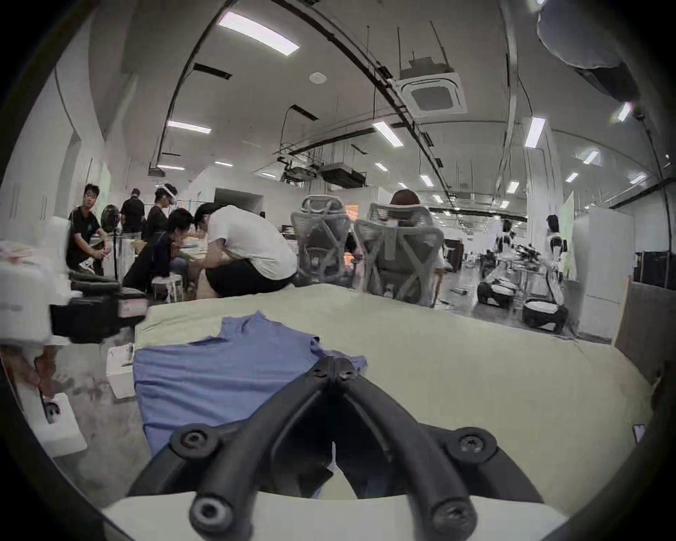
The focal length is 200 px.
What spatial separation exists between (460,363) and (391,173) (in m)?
7.818

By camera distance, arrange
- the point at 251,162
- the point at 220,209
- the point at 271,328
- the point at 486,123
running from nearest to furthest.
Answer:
the point at 271,328
the point at 220,209
the point at 486,123
the point at 251,162

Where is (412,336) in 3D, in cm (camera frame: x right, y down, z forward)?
(26.3, 23.2, 65.5)

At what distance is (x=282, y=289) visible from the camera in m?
1.173

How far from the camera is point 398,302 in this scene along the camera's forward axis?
3.559 ft

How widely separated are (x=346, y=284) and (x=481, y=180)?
24.587ft

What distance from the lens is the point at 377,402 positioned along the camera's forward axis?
6.8 cm

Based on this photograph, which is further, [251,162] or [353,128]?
[251,162]

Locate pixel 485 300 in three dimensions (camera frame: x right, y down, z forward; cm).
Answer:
(253.2, 51.6, 281.8)

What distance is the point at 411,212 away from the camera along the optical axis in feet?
3.054

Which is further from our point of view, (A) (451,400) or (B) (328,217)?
(B) (328,217)

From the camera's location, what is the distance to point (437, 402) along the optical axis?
32.7cm

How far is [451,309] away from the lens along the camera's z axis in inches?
102.22

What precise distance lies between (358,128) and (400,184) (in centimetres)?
334.3

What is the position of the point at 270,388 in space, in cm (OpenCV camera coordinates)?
(-13.0, 22.6, 33.1)

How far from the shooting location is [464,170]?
5.784 meters

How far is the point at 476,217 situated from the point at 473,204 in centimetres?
70.4

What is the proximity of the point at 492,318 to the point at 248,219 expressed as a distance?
9.982 ft

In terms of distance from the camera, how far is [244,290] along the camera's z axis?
1.070 m

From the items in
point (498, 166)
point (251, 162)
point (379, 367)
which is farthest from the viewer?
point (251, 162)

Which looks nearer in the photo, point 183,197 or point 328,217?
point 328,217

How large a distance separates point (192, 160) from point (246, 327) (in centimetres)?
851.3

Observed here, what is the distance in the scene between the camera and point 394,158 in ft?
20.405
